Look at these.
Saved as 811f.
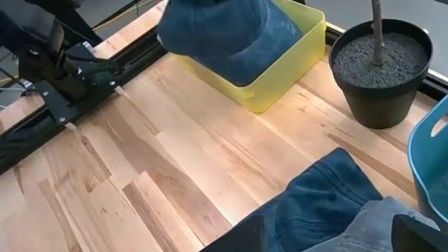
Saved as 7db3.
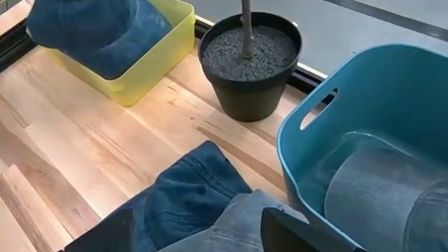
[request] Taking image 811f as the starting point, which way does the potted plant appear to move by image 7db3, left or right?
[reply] Left.
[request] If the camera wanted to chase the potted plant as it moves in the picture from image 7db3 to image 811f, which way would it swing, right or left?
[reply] Right.
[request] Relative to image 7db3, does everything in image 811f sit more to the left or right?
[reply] Right.
